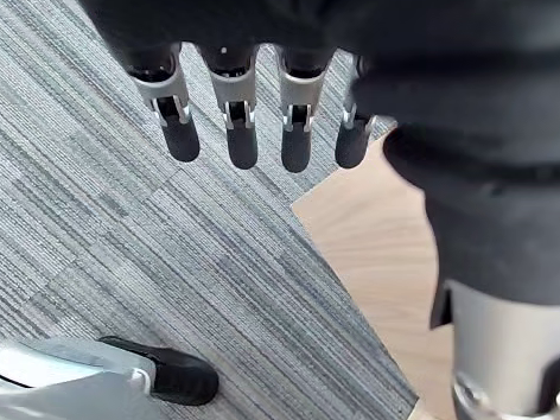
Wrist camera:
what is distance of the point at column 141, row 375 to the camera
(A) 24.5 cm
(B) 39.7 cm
(B)
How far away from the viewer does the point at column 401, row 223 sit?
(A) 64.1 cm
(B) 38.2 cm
(B)
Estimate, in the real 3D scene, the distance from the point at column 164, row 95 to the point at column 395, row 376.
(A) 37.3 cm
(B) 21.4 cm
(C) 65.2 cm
(C)
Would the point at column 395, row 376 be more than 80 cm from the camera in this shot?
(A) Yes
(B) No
(B)
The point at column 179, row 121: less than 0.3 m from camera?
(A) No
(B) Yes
(B)
